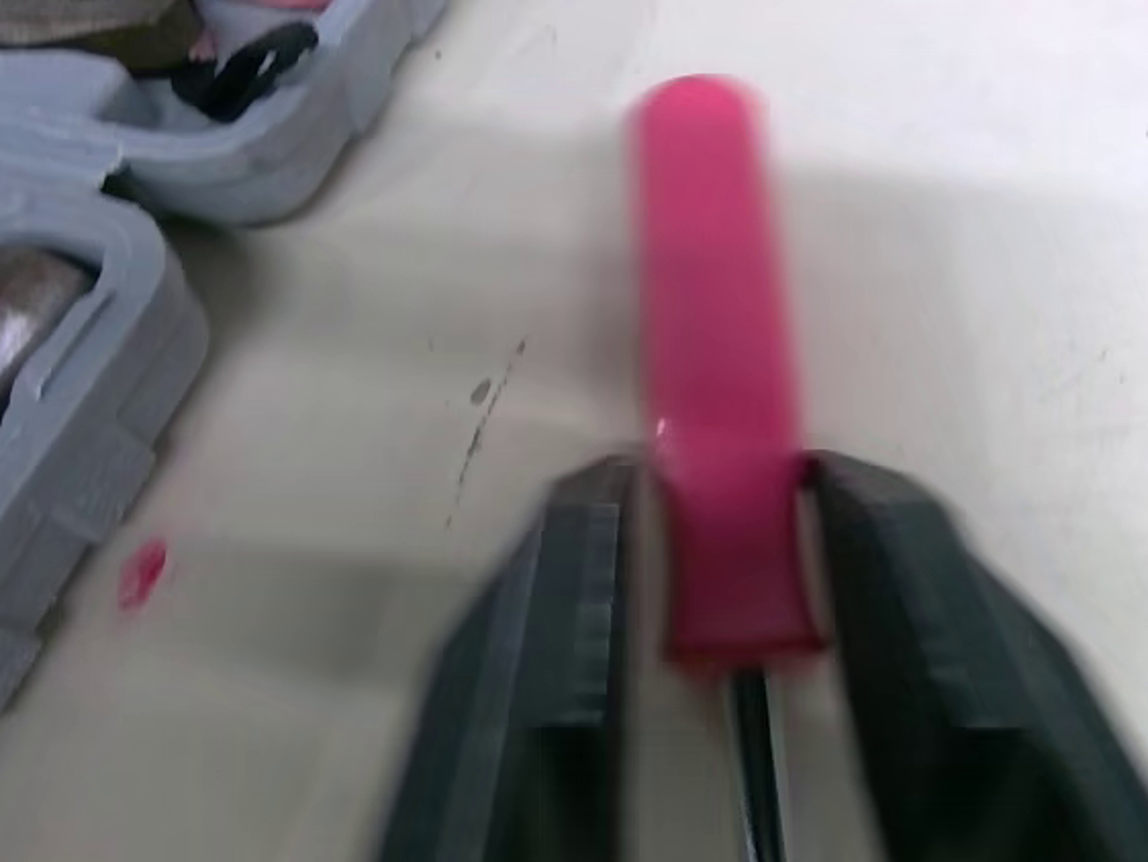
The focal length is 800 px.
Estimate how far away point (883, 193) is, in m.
0.135
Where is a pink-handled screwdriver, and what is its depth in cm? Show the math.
Position in the image: (699, 270)
Edge pixels: (665, 506), (795, 494)
Size in the image = √((795 − 665)² + (506 − 494)²) = 131 px
Physical size ≈ 1.6 cm
Distance from the camera = focal length × physical size ÷ size in the image = 800 × 1.6 ÷ 131 = 9.8 cm
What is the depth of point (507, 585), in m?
0.071
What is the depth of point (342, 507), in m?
0.107
